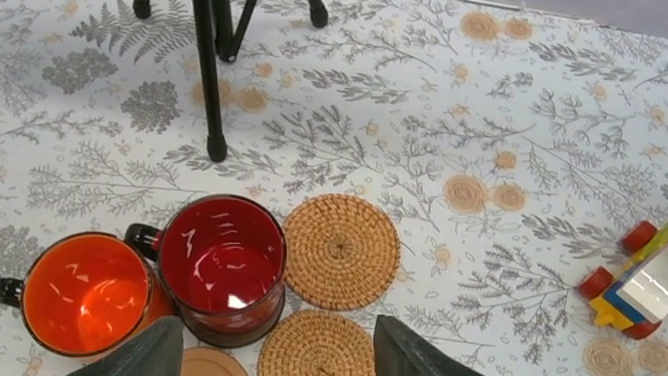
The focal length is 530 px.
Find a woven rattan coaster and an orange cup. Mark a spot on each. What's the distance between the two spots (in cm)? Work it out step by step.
Woven rattan coaster: at (342, 240), depth ≈ 45.7 cm
Orange cup: at (90, 291), depth ≈ 42.4 cm
Difference in the image plane ≈ 21.2 cm
Depth difference = 45.7 - 42.4 = 3.3 cm
Straight-line distance = √(difference in the image plane² + depth difference²) = √(21.2² + 3.3²) = 21.5 cm
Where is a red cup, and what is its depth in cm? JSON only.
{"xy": [220, 254], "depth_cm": 43.5}
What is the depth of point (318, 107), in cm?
51.2
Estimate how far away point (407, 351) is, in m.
0.114
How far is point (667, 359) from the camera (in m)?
0.426
